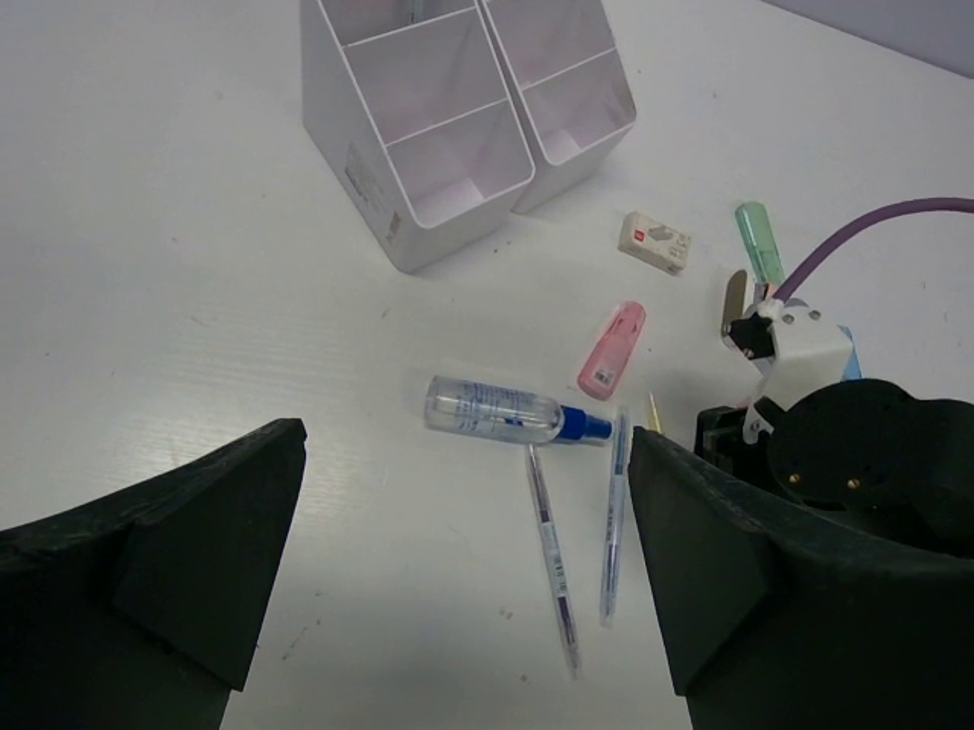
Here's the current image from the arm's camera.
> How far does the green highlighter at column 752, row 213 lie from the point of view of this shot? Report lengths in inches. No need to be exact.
21 inches.
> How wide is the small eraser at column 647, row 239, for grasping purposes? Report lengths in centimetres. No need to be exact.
About 3 centimetres, judging by the image.
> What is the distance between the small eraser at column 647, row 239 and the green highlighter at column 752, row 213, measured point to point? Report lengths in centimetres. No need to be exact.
That's roughly 12 centimetres.
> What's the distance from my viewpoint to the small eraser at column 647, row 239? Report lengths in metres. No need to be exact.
The camera is 0.47 metres from the small eraser at column 647, row 239.
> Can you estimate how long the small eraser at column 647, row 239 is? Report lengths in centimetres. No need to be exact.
Approximately 6 centimetres.
